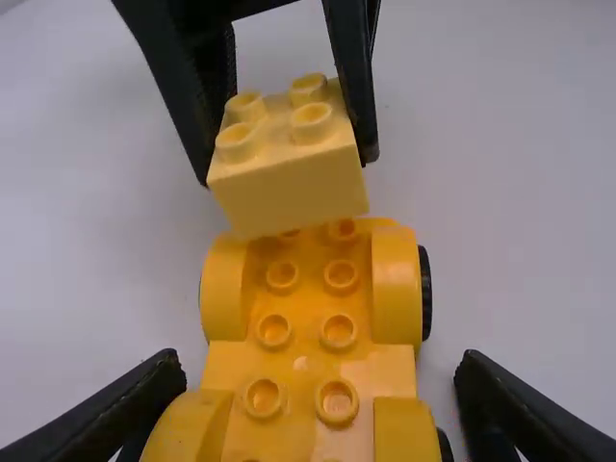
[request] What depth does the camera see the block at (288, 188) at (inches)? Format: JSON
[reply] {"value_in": 3.2}
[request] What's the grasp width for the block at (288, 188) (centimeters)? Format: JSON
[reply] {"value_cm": 3.2}
